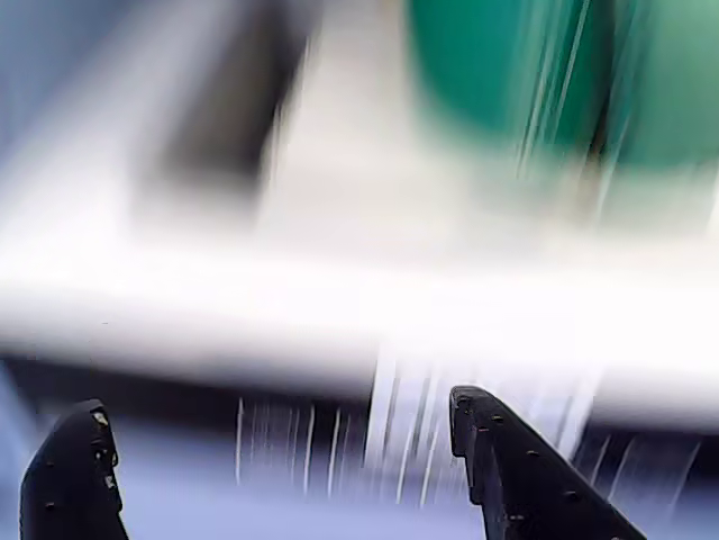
How far from the camera would you say the spot at pixel <525, 511> is (cm)?

9.2

Find the depth of the spot at pixel <512, 492>. Measure in cm.

9.6

From where this photo was taken, how far away is the spot at pixel <526, 515> (cm)?

9.2

